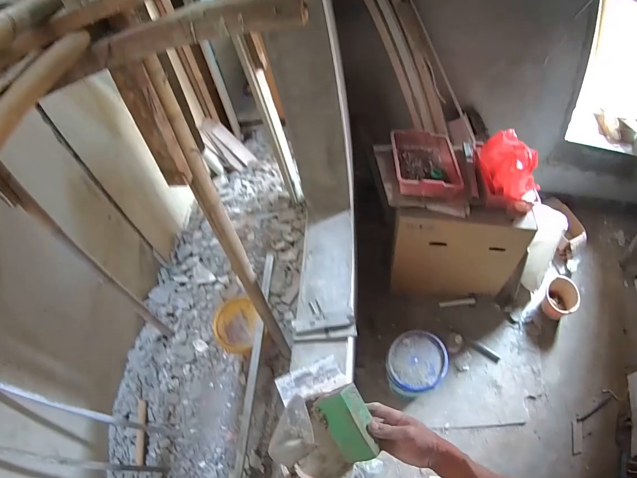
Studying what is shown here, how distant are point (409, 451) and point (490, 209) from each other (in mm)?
1307

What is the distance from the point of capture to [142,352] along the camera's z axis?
6.157 feet

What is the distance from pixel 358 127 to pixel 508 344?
5.041ft

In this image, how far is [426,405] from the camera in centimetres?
166.6

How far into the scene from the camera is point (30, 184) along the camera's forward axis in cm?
132.9

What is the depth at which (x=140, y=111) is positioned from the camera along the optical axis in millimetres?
638

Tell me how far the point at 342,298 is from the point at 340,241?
0.223 m

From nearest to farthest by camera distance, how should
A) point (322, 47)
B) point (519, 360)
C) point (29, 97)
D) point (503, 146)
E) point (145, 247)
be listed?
point (29, 97), point (322, 47), point (503, 146), point (519, 360), point (145, 247)

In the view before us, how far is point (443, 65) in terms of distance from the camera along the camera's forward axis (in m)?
1.513

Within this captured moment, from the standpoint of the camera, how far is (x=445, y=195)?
1.470m

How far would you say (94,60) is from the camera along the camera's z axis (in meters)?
0.522

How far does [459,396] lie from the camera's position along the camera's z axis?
166.1 centimetres

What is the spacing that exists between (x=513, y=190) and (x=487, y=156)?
0.669 feet

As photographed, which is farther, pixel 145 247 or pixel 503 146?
pixel 145 247

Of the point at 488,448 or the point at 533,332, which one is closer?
the point at 488,448

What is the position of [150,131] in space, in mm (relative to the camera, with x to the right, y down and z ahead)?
(-363, -250, 686)

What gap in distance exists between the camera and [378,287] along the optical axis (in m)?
2.075

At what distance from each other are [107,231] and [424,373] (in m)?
1.922

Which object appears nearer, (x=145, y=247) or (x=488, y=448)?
(x=488, y=448)

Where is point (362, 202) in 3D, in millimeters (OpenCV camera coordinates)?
(276, -230, 2168)

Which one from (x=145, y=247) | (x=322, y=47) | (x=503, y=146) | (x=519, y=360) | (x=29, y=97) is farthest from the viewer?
(x=145, y=247)

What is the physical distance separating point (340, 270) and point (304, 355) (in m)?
0.318

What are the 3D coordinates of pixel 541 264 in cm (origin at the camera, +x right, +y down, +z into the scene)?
(129.2, 9.8, 169.9)
